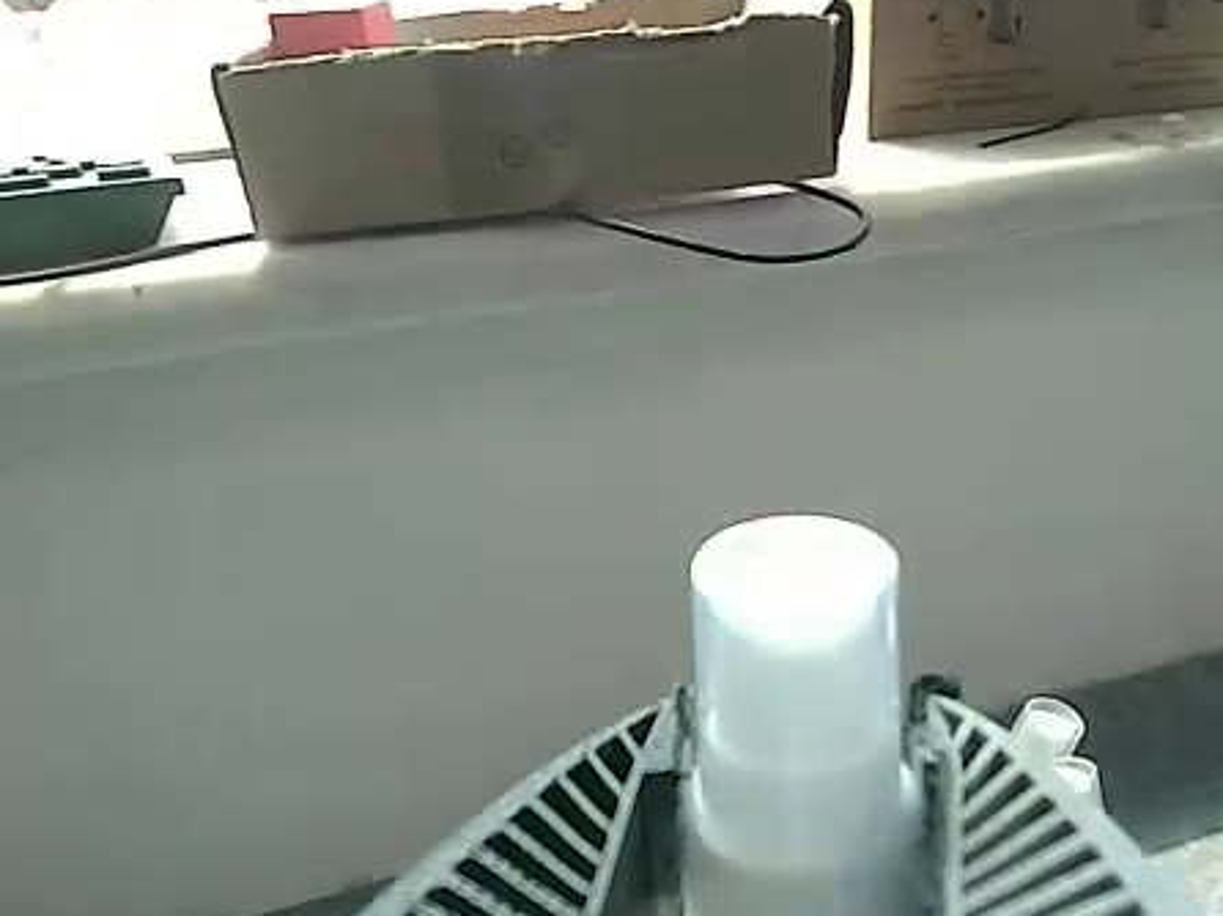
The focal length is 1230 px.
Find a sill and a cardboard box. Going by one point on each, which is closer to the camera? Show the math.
Sill: at (944, 193), depth: about 43.1 cm
Cardboard box: at (615, 100), depth: about 36.3 cm
Comparison: 36.3 < 43.1
Answer: cardboard box
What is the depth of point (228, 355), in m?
0.396
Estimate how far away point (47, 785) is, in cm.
44.2
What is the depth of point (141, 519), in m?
0.413
